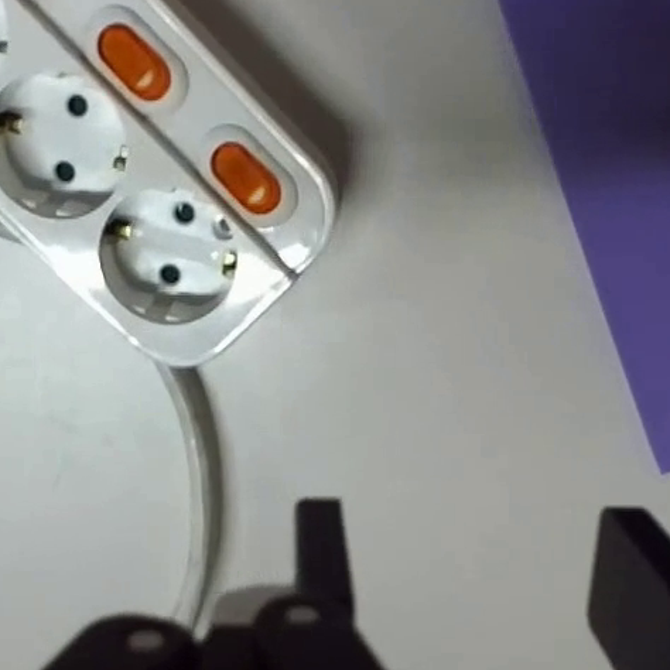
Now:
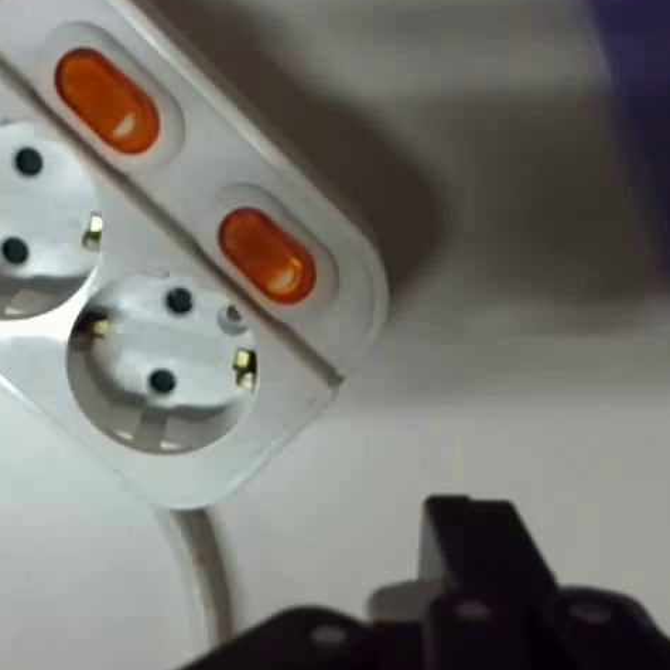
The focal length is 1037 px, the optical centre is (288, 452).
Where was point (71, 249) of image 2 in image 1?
[105, 171]
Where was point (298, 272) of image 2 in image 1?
[268, 191]
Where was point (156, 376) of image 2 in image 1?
[165, 270]
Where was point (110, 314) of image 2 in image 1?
[133, 221]
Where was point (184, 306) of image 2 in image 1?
[187, 216]
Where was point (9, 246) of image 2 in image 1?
[60, 168]
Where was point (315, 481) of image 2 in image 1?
[287, 360]
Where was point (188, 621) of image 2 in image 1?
[188, 467]
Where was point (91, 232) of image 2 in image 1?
[119, 158]
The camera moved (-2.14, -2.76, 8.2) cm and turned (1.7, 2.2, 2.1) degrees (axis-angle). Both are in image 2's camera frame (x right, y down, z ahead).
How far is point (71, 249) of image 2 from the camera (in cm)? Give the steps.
Same point in image 1: (105, 171)
Lens distortion: small
Corrected for the turn = (105, 171) rotated by (-1.7, -2.2, -2.1) degrees = (56, 209)
Disparity in y = 209 - 249 = -40 px
Pixels from centre = 209 - 452 = -243 px
Depth = (focal length · move down - pixels from centre · move ahead) / disparity = (1037 · (-2.76) - (-243) · 8.2) / (-40) = (-2862.12 - (-1992.6)) / (-40) = -869.52 / (-40) = 21.7 cm
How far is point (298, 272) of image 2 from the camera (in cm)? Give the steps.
Same point in image 1: (268, 191)
Lens distortion: small
Corrected for the turn = (268, 191) rotated by (-1.7, -2.2, -2.1) degrees = (219, 225)
Disparity in x = 219 - 298 = -79 px
Pixels from centre = 219 - 288 = -69 px
Depth = (focal length · move right - pixels from centre · move ahead) / disparity = (1037 · (-2.14) - (-69) · 8.2) / (-79) = (-2219.18 - (-565.8)) / (-79) = -1653.38 / (-79) = 20.9 cm
